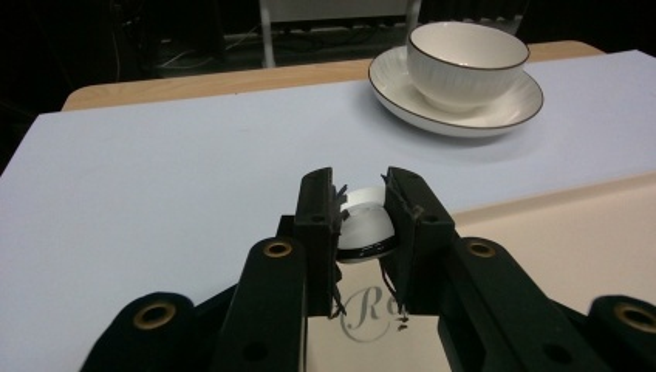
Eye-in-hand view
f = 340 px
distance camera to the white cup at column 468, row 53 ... 370 mm
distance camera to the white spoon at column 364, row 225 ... 96 mm
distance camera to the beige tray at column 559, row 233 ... 250 mm
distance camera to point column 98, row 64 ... 1158 mm
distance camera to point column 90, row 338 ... 189 mm
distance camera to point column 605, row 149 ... 332 mm
